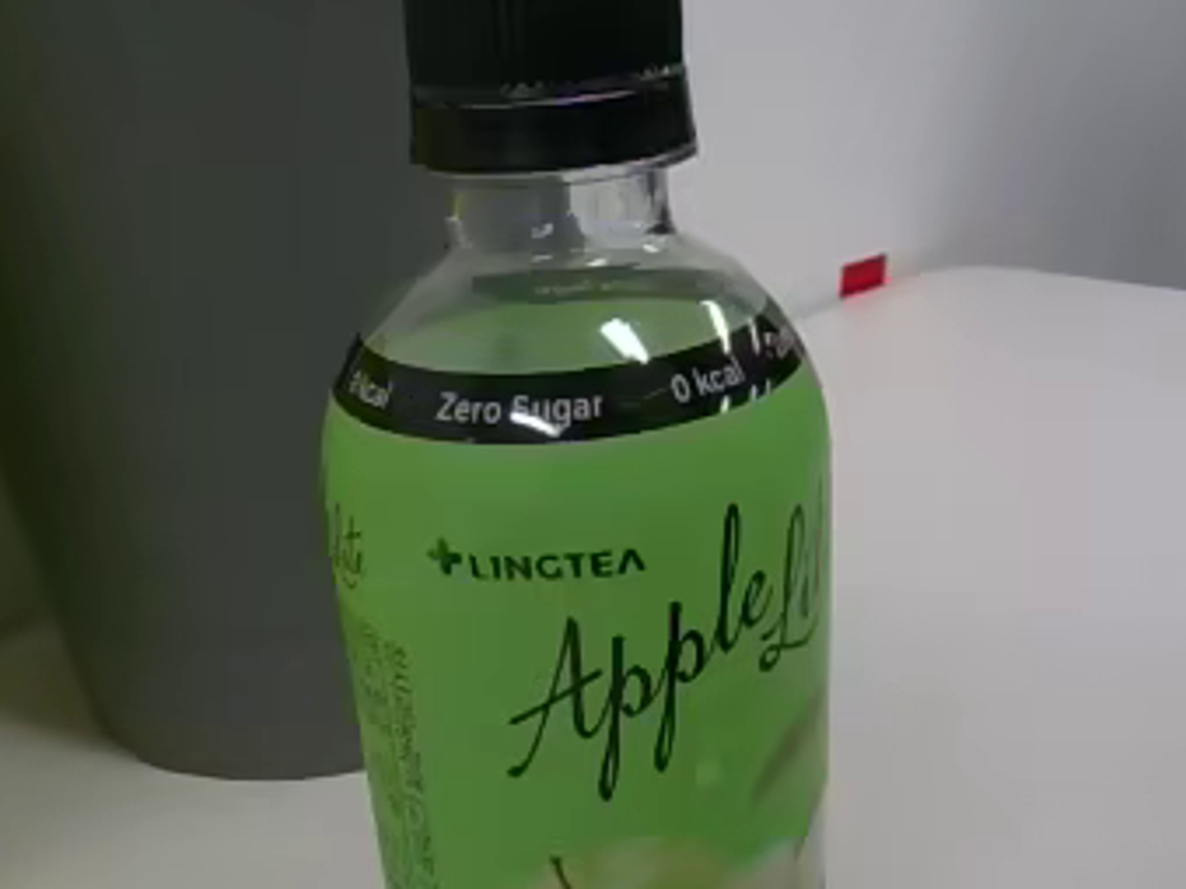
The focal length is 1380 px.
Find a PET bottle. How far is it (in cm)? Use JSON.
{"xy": [593, 719], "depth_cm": 15.6}
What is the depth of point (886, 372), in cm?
65.6
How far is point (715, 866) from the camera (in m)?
0.169
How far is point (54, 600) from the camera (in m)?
0.400
